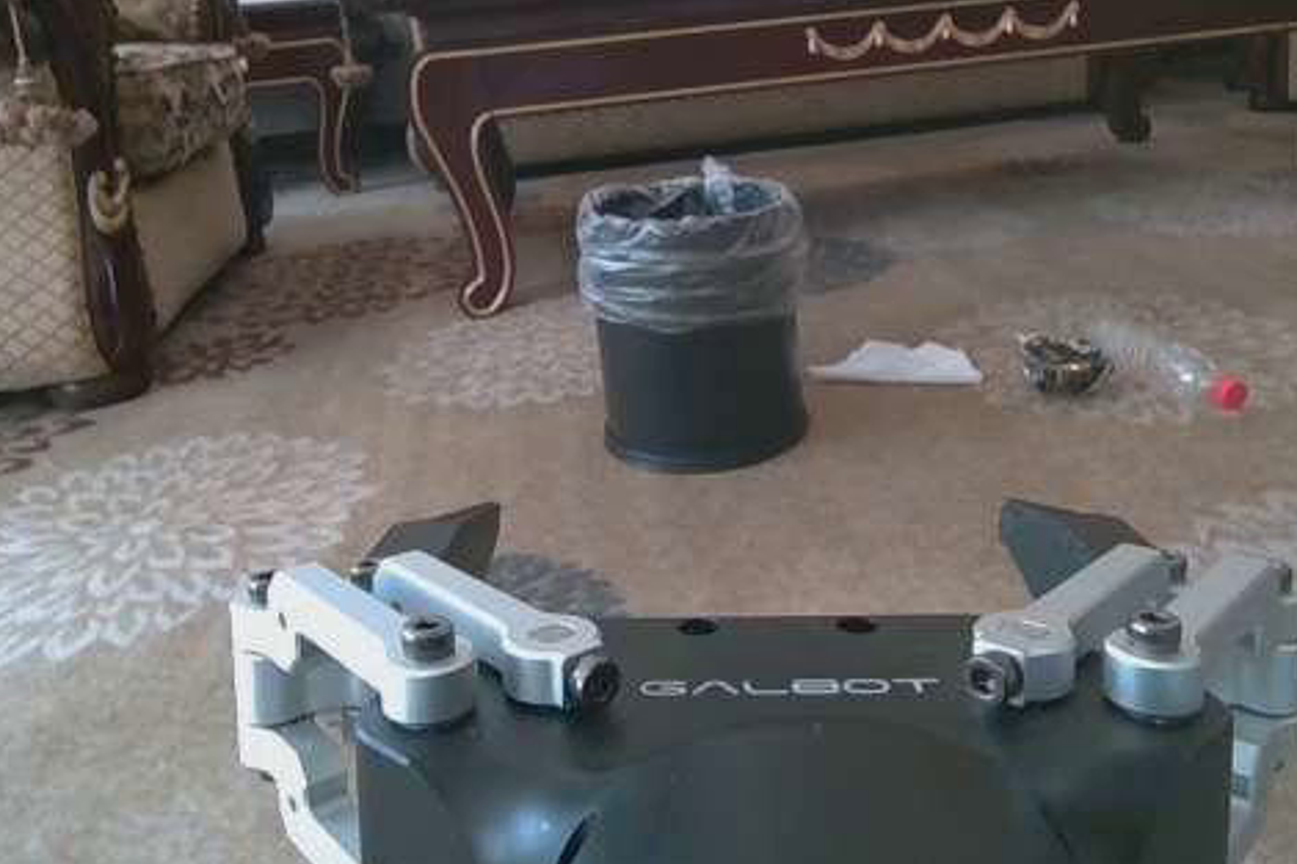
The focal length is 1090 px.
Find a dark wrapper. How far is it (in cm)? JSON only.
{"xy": [1066, 362], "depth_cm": 118.0}
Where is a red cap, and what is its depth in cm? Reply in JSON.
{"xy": [1229, 393], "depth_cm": 108.8}
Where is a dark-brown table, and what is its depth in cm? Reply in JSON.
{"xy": [914, 17], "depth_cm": 169.9}
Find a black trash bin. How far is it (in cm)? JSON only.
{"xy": [694, 321], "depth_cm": 106.5}
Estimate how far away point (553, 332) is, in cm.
159.7
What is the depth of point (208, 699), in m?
0.81
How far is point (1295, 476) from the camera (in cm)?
98.1
